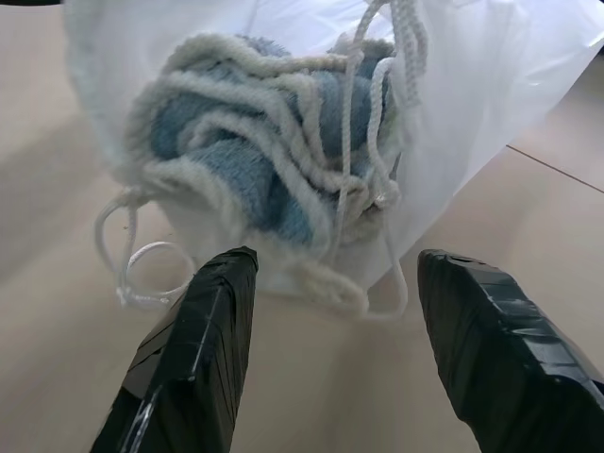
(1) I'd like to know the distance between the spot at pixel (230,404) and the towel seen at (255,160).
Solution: ~5.9 centimetres
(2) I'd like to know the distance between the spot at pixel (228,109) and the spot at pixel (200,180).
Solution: ~2.3 centimetres
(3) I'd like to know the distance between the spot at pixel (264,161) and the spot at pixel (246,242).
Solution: ~2.3 centimetres
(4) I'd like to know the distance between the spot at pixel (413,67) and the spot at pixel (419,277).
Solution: ~5.9 centimetres
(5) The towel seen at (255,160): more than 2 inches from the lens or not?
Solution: Yes
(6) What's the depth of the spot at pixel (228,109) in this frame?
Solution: ~10.3 centimetres
